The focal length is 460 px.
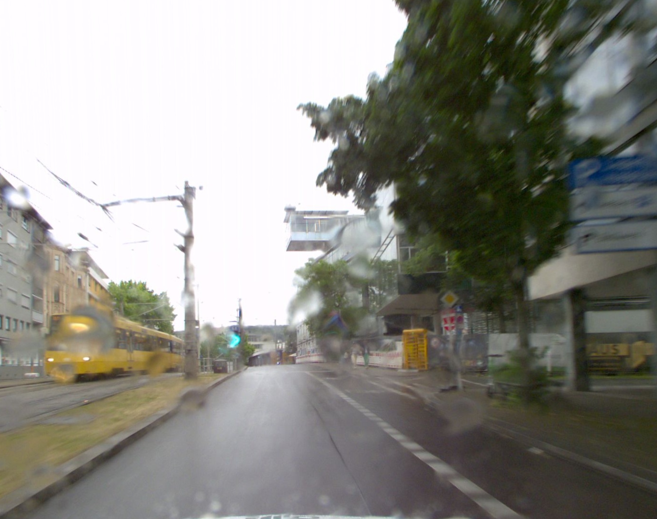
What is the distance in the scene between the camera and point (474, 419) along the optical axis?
9527mm

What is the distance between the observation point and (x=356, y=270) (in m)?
48.3

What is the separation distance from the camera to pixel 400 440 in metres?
7.32

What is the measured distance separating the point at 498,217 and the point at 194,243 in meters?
11.3

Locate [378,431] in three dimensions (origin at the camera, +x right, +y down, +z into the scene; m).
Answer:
(0.88, 3.02, 8.04)

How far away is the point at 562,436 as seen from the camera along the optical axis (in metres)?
7.05

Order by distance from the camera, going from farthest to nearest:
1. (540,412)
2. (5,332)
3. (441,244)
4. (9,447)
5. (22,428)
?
1. (5,332)
2. (441,244)
3. (540,412)
4. (22,428)
5. (9,447)

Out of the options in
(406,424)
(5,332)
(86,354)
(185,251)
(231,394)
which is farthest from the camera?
(5,332)

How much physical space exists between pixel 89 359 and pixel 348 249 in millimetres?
50970

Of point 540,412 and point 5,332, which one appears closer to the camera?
point 540,412

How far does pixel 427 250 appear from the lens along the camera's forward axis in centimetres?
2687

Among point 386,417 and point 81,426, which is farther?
point 386,417

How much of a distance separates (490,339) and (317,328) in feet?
93.3

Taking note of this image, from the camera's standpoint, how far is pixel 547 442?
6886mm

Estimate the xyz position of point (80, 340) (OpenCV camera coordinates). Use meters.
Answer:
(-12.44, 3.91, 21.64)

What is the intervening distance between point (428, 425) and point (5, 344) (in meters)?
43.3

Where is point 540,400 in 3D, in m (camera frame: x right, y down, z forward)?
(4.86, 3.28, 11.04)

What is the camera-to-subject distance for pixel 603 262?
12855 millimetres

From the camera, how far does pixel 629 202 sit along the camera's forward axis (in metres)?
7.82

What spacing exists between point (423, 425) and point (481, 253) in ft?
20.3

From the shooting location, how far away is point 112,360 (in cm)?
2345

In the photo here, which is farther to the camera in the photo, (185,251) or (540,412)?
(185,251)

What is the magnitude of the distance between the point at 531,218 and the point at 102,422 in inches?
413
